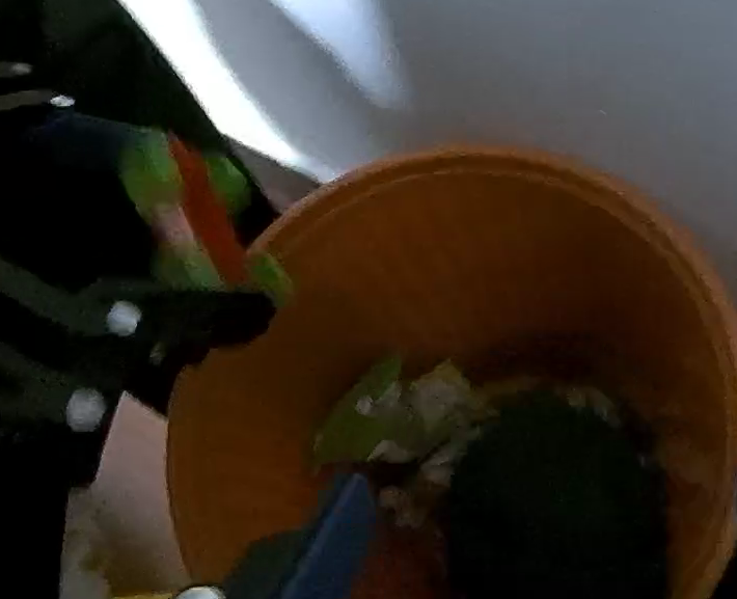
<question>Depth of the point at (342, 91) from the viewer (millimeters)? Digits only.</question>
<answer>356</answer>
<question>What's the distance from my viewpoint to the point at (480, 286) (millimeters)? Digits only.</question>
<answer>345</answer>
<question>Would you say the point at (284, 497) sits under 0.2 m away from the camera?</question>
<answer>No</answer>
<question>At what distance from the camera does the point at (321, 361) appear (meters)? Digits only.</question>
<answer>0.349</answer>
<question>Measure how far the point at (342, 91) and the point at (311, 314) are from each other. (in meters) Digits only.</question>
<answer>0.129</answer>
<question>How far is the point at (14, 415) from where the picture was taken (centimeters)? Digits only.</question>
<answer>10.4</answer>
